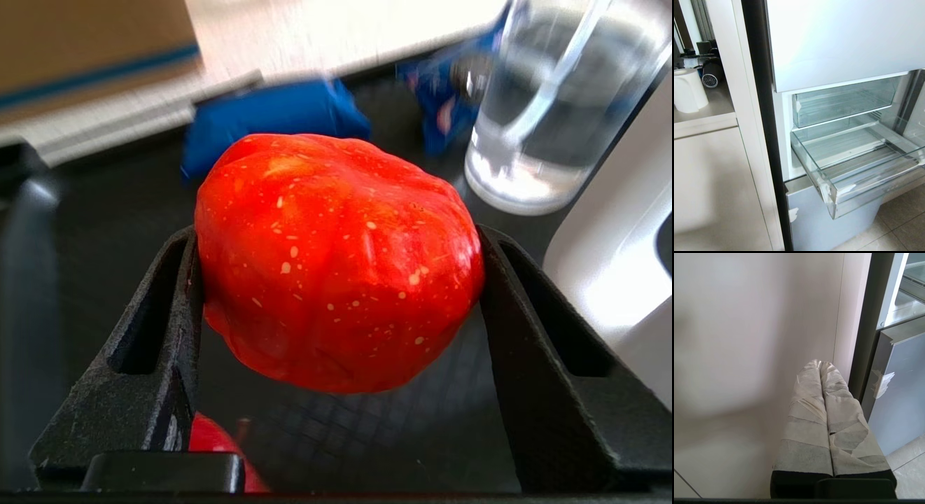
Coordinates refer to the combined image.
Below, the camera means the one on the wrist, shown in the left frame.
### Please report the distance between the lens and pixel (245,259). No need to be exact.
It's roughly 9 cm from the lens.

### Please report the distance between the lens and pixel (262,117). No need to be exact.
It's roughly 27 cm from the lens.

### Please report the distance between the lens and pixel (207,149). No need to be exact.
It's roughly 27 cm from the lens.

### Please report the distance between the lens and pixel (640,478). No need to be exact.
It's roughly 7 cm from the lens.

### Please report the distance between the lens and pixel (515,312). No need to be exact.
It's roughly 10 cm from the lens.

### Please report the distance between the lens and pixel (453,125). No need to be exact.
It's roughly 29 cm from the lens.

